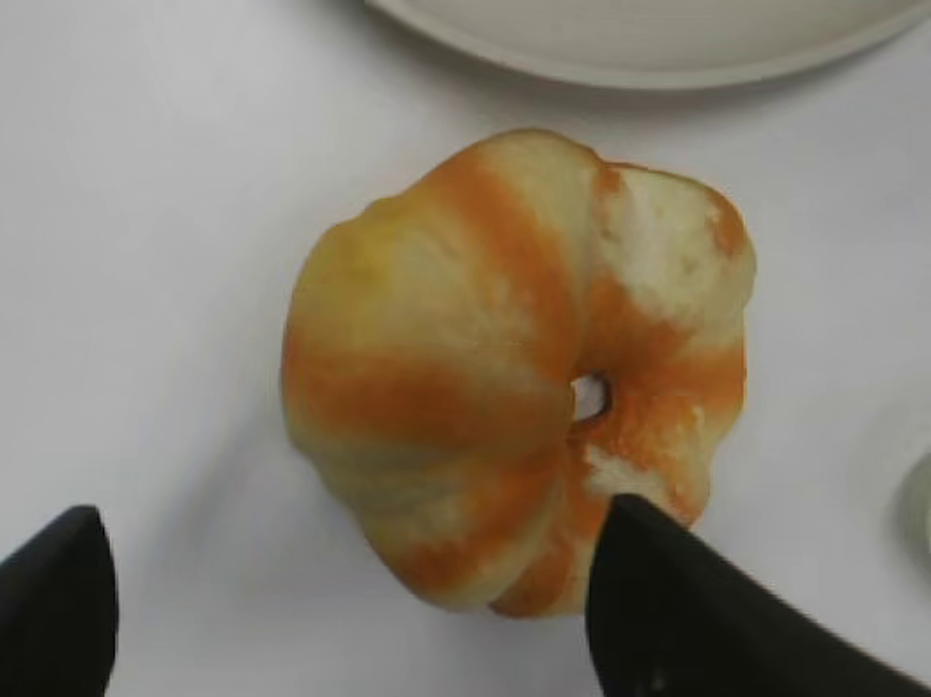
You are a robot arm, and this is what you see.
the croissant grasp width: 3 inches.
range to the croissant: 5 inches.
